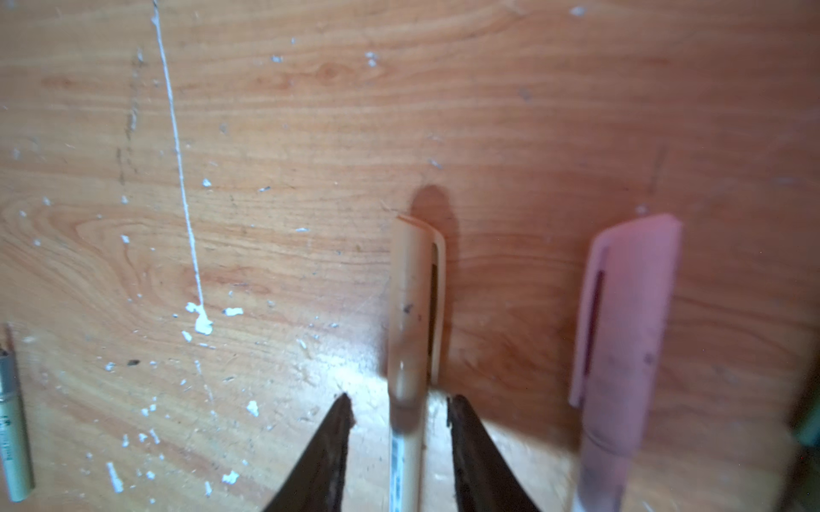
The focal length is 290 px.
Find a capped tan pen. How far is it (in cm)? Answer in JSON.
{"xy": [408, 346], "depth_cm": 9.1}
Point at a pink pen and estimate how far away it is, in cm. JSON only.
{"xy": [622, 332], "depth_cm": 7.2}
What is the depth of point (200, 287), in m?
0.13
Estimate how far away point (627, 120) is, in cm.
7.5
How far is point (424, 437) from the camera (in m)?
0.11
